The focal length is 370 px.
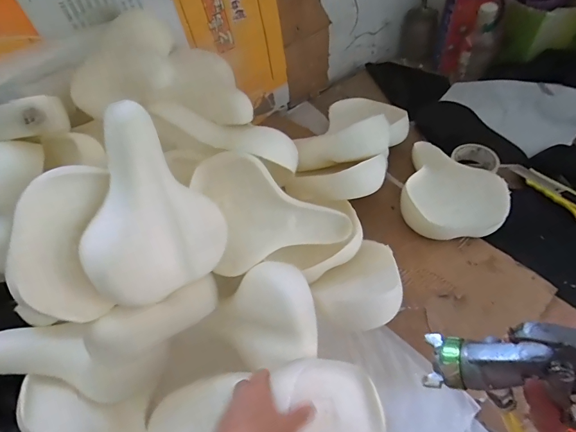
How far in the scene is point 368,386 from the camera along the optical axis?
0.52m

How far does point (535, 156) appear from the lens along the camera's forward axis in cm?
78.2

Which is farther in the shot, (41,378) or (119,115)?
(41,378)

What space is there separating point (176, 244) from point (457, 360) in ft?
1.22

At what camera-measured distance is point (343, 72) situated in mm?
1060

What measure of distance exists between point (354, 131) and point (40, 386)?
589mm

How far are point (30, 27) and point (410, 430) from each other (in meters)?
0.85

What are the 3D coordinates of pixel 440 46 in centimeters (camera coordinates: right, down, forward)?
(41.1, -45.8, 100.0)

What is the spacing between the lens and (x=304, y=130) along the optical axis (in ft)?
3.04

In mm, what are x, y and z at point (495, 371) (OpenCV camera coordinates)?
(118, 88, 212)

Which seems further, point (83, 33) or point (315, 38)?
point (315, 38)

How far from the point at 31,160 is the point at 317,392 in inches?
19.72

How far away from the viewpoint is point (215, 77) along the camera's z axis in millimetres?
647

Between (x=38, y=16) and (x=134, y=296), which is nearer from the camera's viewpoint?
(x=134, y=296)

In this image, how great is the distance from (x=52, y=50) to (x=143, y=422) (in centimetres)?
61.4

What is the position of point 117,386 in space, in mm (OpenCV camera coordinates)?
(-239, 239, 525)

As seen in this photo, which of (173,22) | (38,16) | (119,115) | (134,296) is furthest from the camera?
(173,22)

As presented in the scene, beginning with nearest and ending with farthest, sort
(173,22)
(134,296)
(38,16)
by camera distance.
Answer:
(134,296)
(38,16)
(173,22)

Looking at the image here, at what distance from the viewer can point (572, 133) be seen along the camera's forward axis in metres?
0.82

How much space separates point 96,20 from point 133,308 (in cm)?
49.0

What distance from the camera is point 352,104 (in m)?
0.81

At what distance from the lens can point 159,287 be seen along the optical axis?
49.3 cm

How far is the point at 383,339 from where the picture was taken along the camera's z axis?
0.61 m
